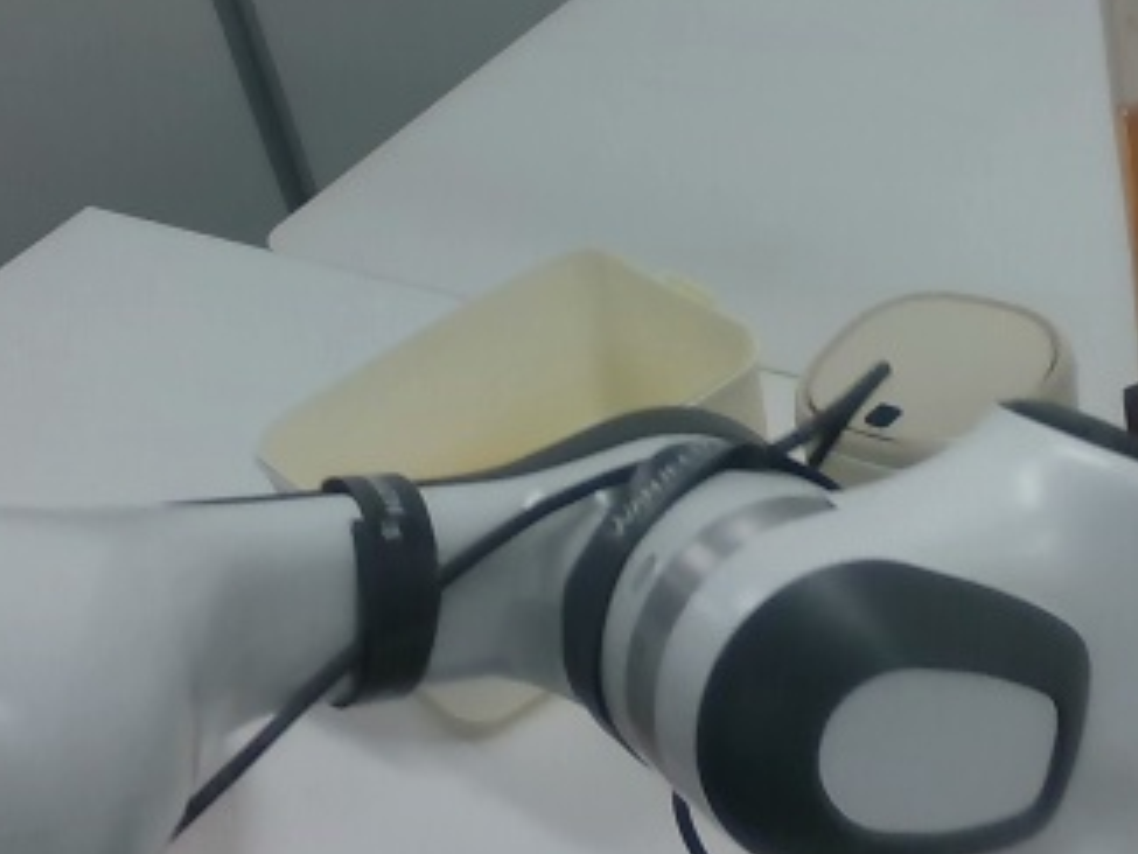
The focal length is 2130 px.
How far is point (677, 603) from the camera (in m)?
0.57
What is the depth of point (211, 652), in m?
0.53
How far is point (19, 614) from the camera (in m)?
0.46
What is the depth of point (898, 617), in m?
0.55
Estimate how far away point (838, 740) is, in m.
0.54
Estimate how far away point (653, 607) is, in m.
0.58
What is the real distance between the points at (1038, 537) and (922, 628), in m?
0.05
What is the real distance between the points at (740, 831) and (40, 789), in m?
0.19
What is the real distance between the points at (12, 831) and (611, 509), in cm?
22.0
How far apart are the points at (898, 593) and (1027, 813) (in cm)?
7.2
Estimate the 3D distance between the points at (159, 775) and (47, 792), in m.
0.03
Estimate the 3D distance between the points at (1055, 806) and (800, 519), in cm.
10.6
